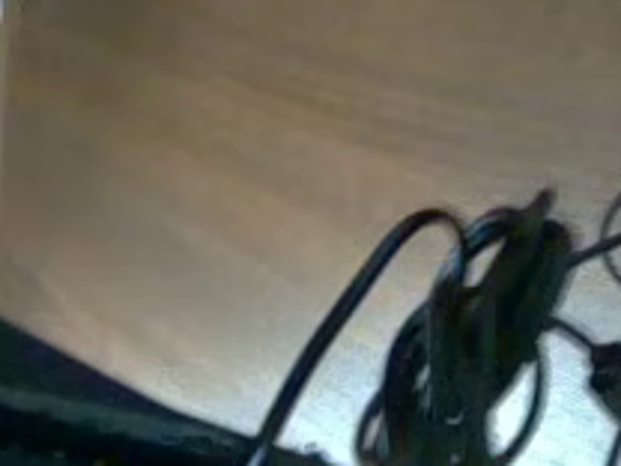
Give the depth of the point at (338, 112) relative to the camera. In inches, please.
Maybe 21.0 in.
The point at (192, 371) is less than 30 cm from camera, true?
no
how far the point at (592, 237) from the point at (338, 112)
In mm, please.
Approximately 189 mm.
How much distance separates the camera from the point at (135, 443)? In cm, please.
That's 16.5 cm.
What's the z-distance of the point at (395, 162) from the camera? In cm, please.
Estimated at 49.4 cm.
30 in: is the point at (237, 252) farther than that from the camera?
no
